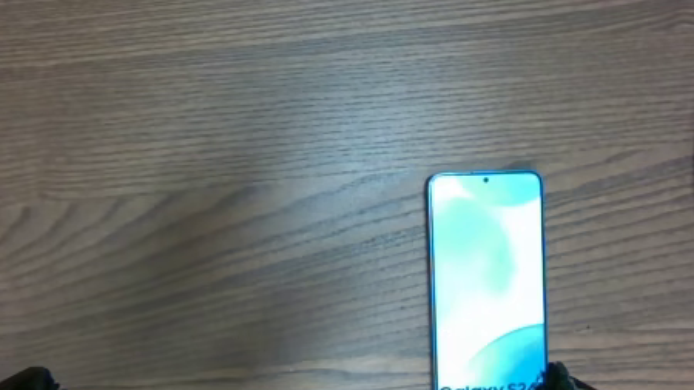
### Estimate the real-world distance between pixel (141, 5) and pixel (600, 316). Reply in plain English.
Just about 0.370 m.

### Estimate how far from the lens pixel (420, 369) is. Reply in plain English.
It's about 0.335 m away.

### What's the z-distance of pixel (600, 316) from the camera? Reply in plain English.
0.351 m.

### Tell me the distance from the viewpoint to pixel (554, 290). Reply in plain English.
Maybe 0.347 m.

### Based on this photo, what's the distance between pixel (554, 290) and pixel (282, 174)? Reply in plain English.
Around 0.199 m.

### From where this photo was taken, how far away is pixel (282, 174)? Reply in plain English.
Pixel (282, 174) sits about 0.328 m away.

### Quick one: depth of pixel (221, 364)? Reply in plain English.
Close to 0.319 m.

### How far is pixel (528, 315) from where the picture was taken? Reply in plain English.
That's 0.336 m.

